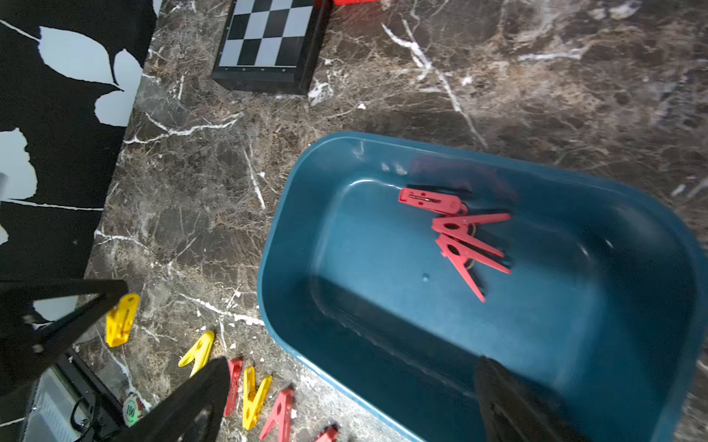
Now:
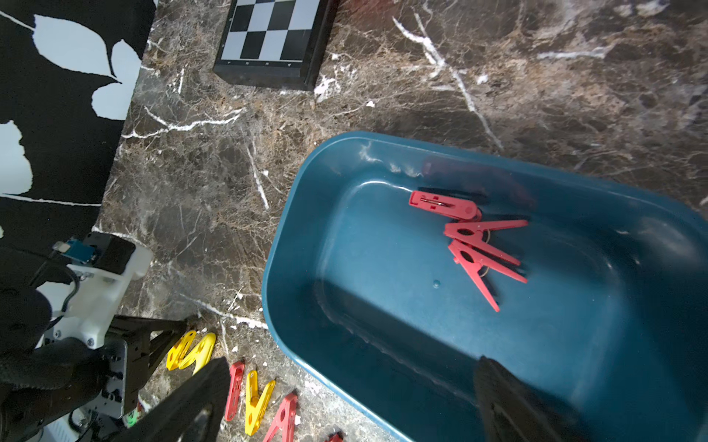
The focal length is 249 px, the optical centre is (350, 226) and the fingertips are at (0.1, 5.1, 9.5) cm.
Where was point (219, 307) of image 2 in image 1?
[218, 306]
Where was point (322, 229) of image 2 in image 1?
[315, 227]
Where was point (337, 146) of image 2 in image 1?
[328, 146]
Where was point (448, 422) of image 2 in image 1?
[437, 409]
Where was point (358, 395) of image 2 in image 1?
[354, 387]
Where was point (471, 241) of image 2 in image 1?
[458, 235]
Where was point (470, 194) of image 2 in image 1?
[456, 190]
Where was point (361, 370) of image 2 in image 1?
[355, 362]
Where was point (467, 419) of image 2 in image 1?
[456, 407]
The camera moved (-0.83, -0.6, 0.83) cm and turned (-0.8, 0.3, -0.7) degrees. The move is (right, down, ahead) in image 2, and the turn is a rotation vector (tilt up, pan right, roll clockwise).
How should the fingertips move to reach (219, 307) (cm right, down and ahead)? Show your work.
In image 1: (218, 306)
Lens distortion: small
Without the rotation = (218, 306) rotated by (0.8, -0.3, 0.7) degrees = (216, 301)
Parallax in y = 301 - 307 = -6 px, too small to triangulate
Estimated depth: about 30.4 cm
Right of the camera: about -15.9 cm
Down from the camera: about 9.2 cm
From the fingertips = (right, down, depth) - fingertips = (-15.9, 9.2, 30.4) - (0.1, 5.1, 9.5) = (-16.0, 4.1, 20.9) cm
Between the fingers? no
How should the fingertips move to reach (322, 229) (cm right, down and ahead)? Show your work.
In image 1: (315, 227)
Lens distortion: small
Without the rotation = (315, 227) rotated by (0.8, -0.3, 0.7) degrees = (314, 223)
Parallax in x = 314 - 322 = -8 px, too small to triangulate
Estimated depth: about 23.8 cm
Right of the camera = (x - centre x) * depth / focal length = (322 - 350) * 23.8 / 249 = -2.7 cm
Down from the camera = (y - centre y) * depth / focal length = (229 - 226) * 23.8 / 249 = 0.3 cm
From the fingertips = (right, down, depth) - fingertips = (-2.7, 0.3, 23.8) - (0.1, 5.1, 9.5) = (-2.8, -4.8, 14.3) cm
Between the fingers? no
